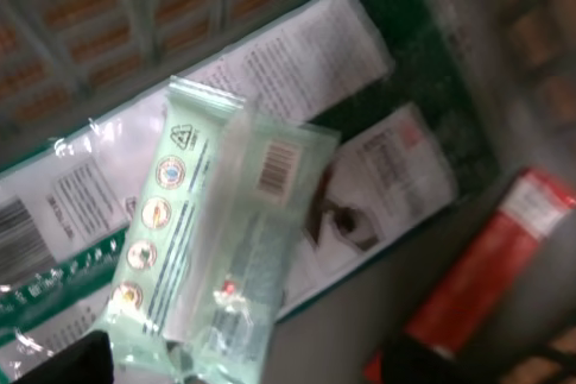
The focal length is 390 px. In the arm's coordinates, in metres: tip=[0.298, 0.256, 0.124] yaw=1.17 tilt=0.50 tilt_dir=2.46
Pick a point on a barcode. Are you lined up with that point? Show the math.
Barcode: at (1, 237)
Going straight down, the gripper lands at: (217, 293)
Error right in the picture: about -0.100 m
Error up in the picture: about 0.024 m
Picture right, in the arm's axes = (cos(yaw), sin(yaw)) = (cos(1.17), sin(1.17)) = (0.390, 0.921)
Picture up, in the arm's axes = (-sin(yaw), cos(yaw)) = (-0.921, 0.390)
Move = error right * picture right + error up * picture up = -0.100 * (0.390, 0.921) + 0.024 * (-0.921, 0.390) = (-0.061, -0.083) m
New position = tip + move = (0.298, 0.256) + (-0.061, -0.083) = (0.237, 0.173) m
Distance to move = sqrt((-0.061)^2 + (-0.083)^2) = 0.103 m
Lined up (within 0.02 m)? 0.103 >= 0.02, so no
